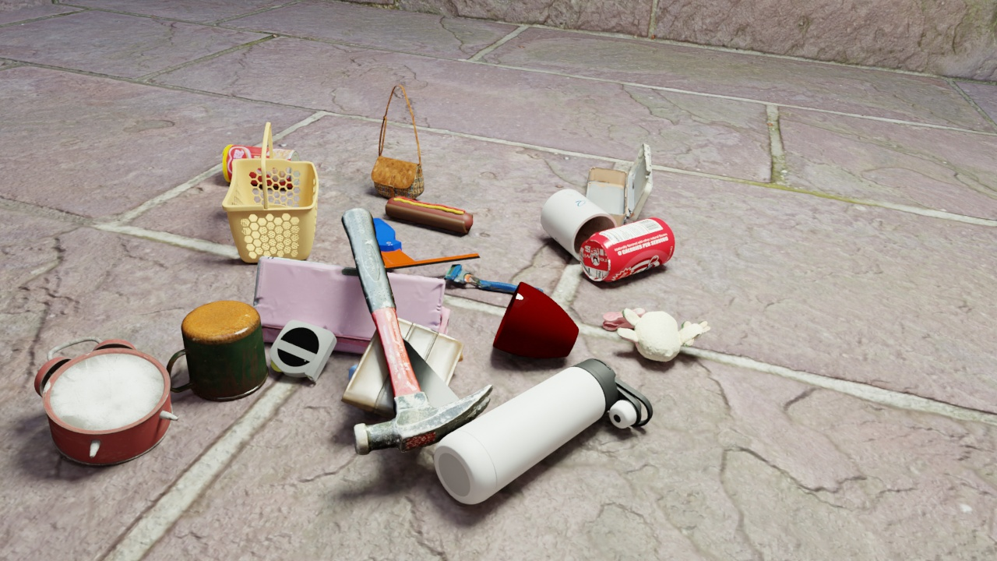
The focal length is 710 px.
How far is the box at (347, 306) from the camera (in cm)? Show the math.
Opposite edges: (253, 299), (447, 322)
Physical size ≈ 23.8 cm
Size in the image = √((447 - 253)² + (322 - 299)²) = 195 px
Distance = focal length × physical size / size in the image = 710 × 23.8 / 195 = 86.7 cm
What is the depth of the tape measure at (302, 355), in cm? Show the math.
Opposite edges: (274, 340), (327, 361)
Physical size ≈ 6.6 cm
Size in the image = √((327 - 274)² + (361 - 340)²) = 57 px
Distance = focal length × physical size / size in the image = 710 × 6.6 / 57 = 82.2 cm
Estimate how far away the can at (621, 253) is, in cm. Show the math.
Opposite edges: (580, 263), (674, 237)
Physical size ≈ 14.5 cm
Size in the image = √((674 - 580)² + (263 - 237)²) = 98 px
Distance = focal length × physical size / size in the image = 710 × 14.5 / 98 = 105.1 cm
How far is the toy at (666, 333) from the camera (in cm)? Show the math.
Opposite edges: (622, 311), (707, 331)
Physical size ≈ 11.0 cm
Size in the image = √((707 - 622)² + (331 - 311)²) = 87 px
Distance = focal length × physical size / size in the image = 710 × 11.0 / 87 = 89.8 cm
